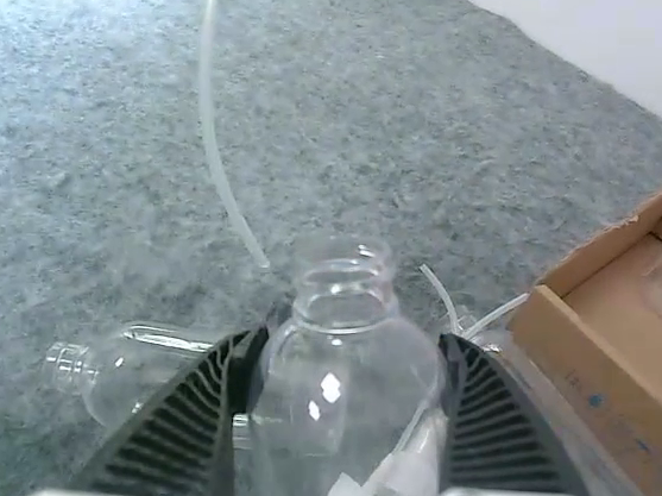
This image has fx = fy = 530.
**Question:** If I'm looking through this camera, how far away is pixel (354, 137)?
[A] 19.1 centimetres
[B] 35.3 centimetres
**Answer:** [B]

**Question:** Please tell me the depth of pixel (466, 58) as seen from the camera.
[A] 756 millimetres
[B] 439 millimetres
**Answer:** [B]

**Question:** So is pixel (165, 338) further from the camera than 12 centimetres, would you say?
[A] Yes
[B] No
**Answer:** [A]

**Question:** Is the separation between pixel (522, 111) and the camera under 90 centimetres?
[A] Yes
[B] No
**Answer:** [A]

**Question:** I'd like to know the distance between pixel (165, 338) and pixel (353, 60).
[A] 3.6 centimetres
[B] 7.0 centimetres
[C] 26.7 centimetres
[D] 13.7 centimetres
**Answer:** [C]

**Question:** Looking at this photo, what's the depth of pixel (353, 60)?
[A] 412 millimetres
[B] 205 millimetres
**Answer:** [A]

